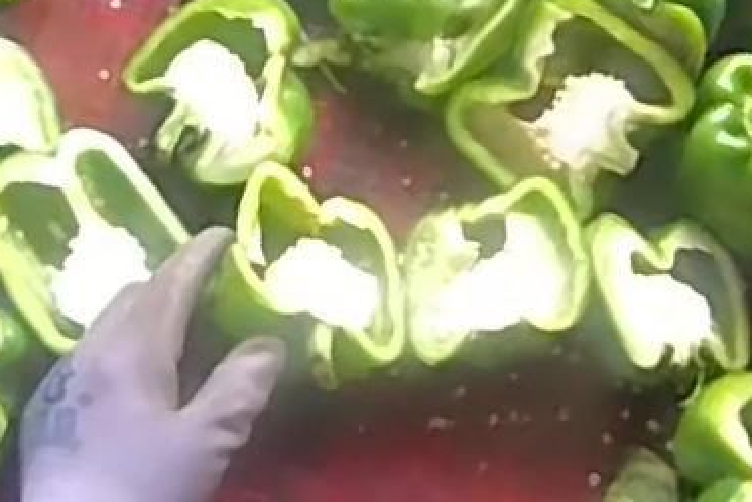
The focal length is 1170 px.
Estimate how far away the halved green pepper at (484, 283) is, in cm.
49.5
